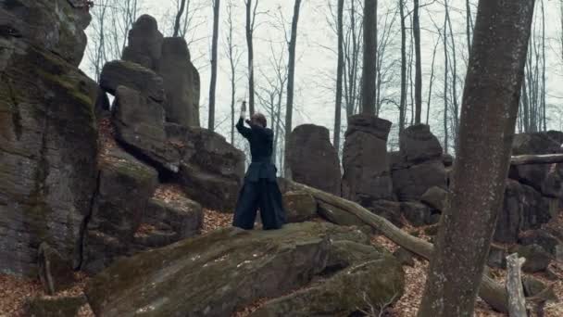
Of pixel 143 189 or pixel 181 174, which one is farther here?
pixel 181 174

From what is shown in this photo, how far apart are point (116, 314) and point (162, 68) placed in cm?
992

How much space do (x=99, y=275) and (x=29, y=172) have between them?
2384 millimetres

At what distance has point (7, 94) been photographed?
794 centimetres

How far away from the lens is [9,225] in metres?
7.62

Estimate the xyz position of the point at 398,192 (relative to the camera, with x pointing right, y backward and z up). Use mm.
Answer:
(3931, -15461, -1134)

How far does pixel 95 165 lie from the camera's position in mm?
8508

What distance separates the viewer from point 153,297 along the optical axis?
6.11 metres

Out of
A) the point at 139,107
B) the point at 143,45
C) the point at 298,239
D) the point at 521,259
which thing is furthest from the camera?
the point at 143,45

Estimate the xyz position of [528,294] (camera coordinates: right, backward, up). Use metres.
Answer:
(4.95, -9.23, -2.72)

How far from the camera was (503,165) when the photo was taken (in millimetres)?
3959

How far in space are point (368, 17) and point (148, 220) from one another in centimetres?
1141

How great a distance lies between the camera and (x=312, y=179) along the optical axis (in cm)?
1377

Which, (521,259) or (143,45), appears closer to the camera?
(521,259)

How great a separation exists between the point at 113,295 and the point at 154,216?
9.01 feet

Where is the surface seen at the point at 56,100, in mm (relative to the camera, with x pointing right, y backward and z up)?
(-4040, -8289, 1041)

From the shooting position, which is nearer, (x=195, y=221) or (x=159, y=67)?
(x=195, y=221)

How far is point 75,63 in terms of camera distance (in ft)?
31.8

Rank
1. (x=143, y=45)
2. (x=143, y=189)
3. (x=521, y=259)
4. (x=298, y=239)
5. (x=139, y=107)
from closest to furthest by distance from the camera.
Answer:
(x=521, y=259), (x=298, y=239), (x=143, y=189), (x=139, y=107), (x=143, y=45)

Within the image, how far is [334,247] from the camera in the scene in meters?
8.00

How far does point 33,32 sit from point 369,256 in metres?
7.35

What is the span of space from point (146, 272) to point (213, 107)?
655 inches

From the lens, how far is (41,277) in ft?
24.8
